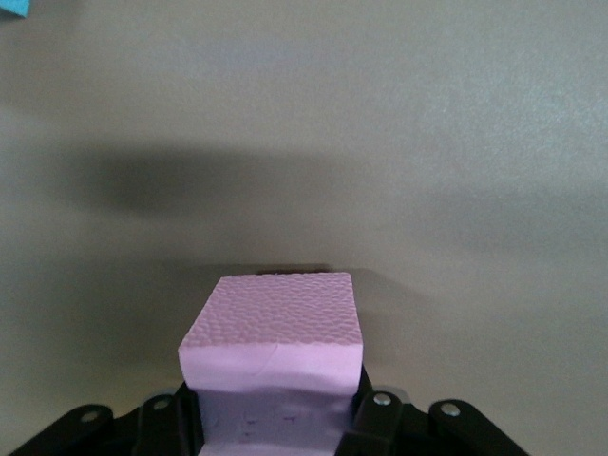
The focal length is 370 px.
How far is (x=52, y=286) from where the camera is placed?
211mm

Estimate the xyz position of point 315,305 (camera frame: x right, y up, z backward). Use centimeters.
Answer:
(0.4, -2.9, -13.9)

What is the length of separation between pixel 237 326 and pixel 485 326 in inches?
5.15

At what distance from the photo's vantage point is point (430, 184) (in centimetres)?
17.4

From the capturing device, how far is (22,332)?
0.221 m

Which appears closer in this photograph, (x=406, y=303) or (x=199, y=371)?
(x=199, y=371)

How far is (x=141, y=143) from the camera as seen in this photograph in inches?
7.35

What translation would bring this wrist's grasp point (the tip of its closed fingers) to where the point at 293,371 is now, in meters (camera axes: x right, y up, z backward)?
(0.007, 0.015, 0.050)

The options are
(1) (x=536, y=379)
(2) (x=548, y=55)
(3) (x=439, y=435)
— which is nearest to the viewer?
(3) (x=439, y=435)

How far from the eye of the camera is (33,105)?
189 millimetres

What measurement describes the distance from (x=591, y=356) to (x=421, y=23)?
0.180m

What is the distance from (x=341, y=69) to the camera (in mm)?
168

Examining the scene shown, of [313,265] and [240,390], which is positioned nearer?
[240,390]

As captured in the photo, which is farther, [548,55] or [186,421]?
[548,55]

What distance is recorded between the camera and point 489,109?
16.4 cm

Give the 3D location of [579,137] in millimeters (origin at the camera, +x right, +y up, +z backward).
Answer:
(121, 41, -161)

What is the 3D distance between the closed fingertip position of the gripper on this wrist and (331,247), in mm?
60

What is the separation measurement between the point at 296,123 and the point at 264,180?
0.103 ft

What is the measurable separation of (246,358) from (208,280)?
93mm

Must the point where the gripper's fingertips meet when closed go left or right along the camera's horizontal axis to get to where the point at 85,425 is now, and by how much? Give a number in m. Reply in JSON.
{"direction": "left", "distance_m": 0.050}

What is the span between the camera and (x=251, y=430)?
0.121 m

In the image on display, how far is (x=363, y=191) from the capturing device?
0.178 metres

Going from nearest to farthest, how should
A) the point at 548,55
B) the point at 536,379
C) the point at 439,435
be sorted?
the point at 439,435 → the point at 548,55 → the point at 536,379

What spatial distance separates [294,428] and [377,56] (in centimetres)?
15.5

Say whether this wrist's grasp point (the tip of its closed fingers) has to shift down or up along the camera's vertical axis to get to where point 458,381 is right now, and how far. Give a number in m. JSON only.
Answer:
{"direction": "down", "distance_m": 0.021}

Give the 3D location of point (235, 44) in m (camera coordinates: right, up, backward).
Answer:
(-0.033, 0.087, -0.171)

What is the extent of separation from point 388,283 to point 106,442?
0.436ft
